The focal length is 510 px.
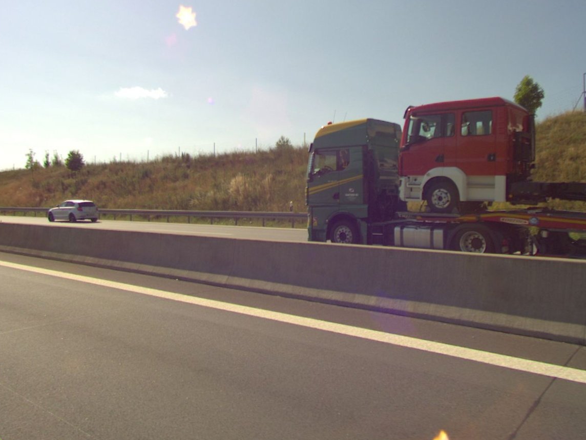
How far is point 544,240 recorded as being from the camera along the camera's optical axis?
37.3 ft

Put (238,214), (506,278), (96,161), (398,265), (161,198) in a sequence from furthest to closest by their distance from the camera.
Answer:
1. (96,161)
2. (161,198)
3. (238,214)
4. (398,265)
5. (506,278)

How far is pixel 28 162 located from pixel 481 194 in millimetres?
58222

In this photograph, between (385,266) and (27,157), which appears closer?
(385,266)

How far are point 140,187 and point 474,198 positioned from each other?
1436 inches

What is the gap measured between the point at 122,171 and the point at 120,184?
16.7ft

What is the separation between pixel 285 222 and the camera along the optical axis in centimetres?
3052

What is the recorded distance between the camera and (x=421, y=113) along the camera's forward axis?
13.1 metres

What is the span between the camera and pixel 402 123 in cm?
1335

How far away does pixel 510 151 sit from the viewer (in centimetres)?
1178

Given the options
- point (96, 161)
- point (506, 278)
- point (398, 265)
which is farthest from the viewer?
point (96, 161)

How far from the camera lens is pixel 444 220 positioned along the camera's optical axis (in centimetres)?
1293

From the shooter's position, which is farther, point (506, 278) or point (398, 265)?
point (398, 265)

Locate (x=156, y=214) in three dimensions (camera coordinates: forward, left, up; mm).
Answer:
(32608, 8855, 397)

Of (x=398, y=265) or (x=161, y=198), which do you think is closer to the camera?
(x=398, y=265)

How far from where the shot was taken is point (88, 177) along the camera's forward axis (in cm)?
5393

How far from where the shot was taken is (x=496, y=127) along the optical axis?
11745mm

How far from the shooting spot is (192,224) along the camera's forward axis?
29573 mm

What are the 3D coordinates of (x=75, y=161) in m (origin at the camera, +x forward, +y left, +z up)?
(52.14, 22.88, 5.96)

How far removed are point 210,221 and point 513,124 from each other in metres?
20.4

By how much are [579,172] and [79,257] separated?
10967mm

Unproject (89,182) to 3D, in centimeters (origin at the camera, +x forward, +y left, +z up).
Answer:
(4876, 1985, 360)

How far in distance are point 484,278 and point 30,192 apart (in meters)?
57.6
